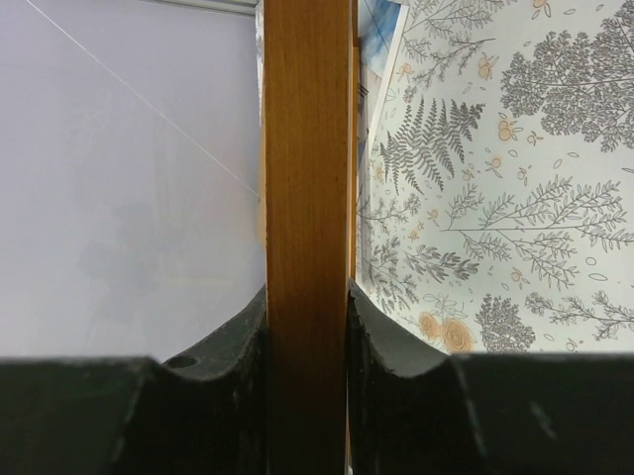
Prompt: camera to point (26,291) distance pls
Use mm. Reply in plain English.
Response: Depth: 788 mm.

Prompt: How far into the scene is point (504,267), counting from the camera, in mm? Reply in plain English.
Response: Maybe 330 mm.

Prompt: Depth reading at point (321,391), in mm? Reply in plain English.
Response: About 98 mm.

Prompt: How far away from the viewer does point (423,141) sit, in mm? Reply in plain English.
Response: Close to 405 mm.

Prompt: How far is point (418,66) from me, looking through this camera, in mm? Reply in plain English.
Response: Maybe 400 mm.

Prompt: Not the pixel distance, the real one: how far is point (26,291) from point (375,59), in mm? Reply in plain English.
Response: I'd say 808 mm.

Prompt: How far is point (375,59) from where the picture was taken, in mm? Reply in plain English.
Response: 464 mm, roughly.

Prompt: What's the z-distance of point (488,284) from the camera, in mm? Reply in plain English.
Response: That's 347 mm.

